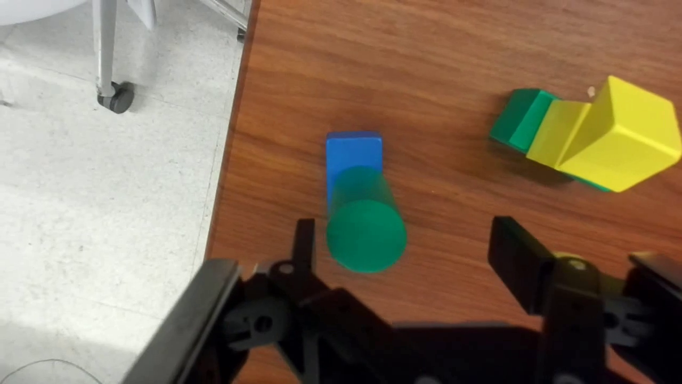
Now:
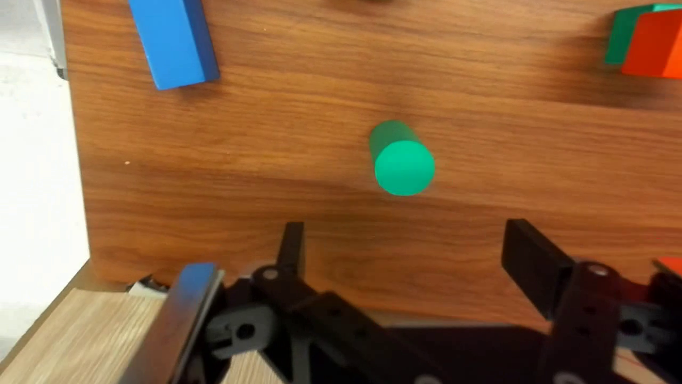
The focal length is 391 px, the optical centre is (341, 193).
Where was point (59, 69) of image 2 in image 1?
[102, 98]
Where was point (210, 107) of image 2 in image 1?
hidden
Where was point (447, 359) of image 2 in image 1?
on the gripper
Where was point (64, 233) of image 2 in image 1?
[65, 256]
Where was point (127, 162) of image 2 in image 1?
hidden
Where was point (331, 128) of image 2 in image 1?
[474, 292]
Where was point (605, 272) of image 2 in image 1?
on the gripper
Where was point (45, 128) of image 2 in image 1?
[69, 148]
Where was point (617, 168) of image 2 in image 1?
out of view
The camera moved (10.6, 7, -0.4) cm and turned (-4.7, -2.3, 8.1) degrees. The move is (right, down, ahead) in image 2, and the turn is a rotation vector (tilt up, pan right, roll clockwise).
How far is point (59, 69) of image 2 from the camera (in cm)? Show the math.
Same point in image 1: (102, 98)
Lens distortion: small
Without the rotation = (102, 98) rotated by (4.7, 2.3, -8.1) degrees = (106, 100)
Shift in x = 106 - 59 = 47 px
Pixels from centre = 106 - 341 = -235 px
Depth = (focal length · move right - pixels from centre · move ahead) / shift = (391 · 10.6 - (-235) · (-0.4)) / 47 = (4144.6 - 94) / 47 = 4050.6 / 47 = 86.2 cm
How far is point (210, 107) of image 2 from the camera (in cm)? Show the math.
Same point in image 1: hidden, so can't triangulate
Depth ≈ 24.6 cm
